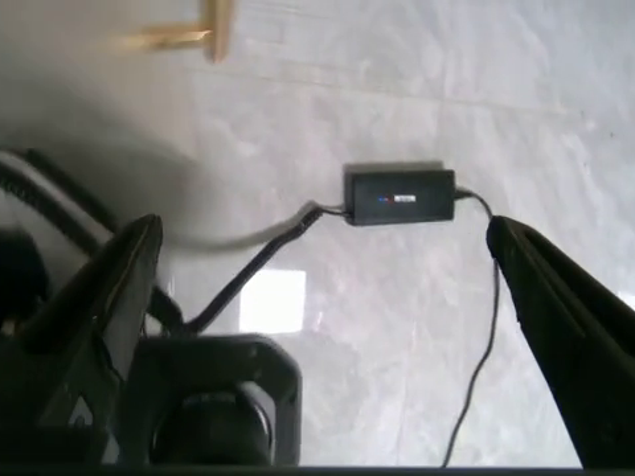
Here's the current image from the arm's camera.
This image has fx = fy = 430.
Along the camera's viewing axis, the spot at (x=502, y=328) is 91.8 centimetres out.
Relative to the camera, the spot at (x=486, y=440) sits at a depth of 98.6 centimetres.
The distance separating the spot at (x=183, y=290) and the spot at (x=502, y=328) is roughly 65.1 centimetres.
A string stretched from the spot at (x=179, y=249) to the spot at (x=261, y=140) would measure 24.1 centimetres.
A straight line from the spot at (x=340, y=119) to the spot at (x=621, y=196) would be 63.2 centimetres long.
